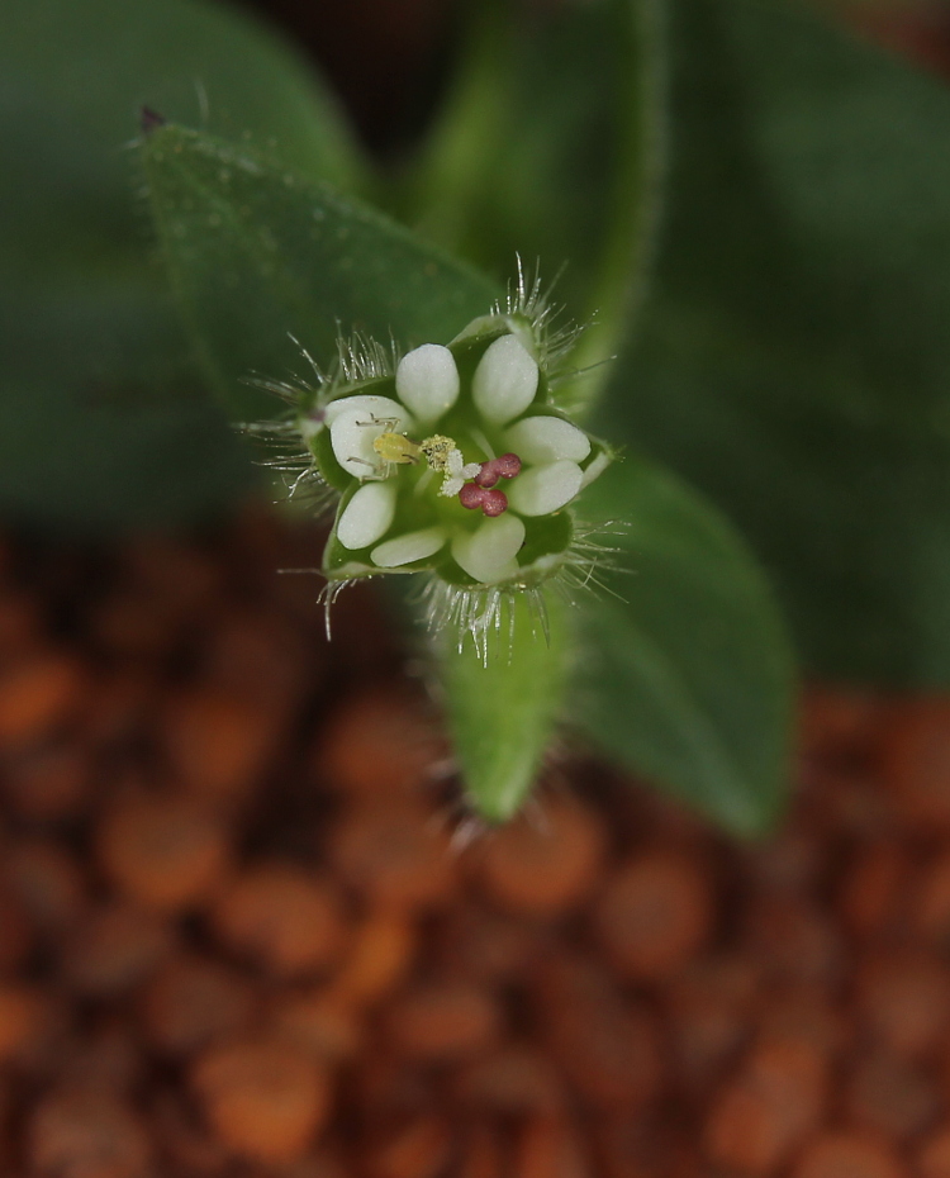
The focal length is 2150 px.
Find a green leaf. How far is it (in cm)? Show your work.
Pixel: (687, 652)
Opposite edges: (633, 457), (737, 832)
Size in pixels = sqrt((737 - 633)^2 + (832 - 457)^2) = 389 px
Real size ≈ 1.1 cm
Depth = focal length * real size / size in pixels = 2150 * 1.1 / 389 = 6.1 cm
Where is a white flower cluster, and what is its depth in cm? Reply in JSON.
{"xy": [456, 460], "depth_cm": 4.4}
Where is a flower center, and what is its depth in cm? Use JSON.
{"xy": [452, 469], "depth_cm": 4.4}
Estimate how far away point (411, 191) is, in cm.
6.8
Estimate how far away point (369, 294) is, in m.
0.05
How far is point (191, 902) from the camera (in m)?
0.06
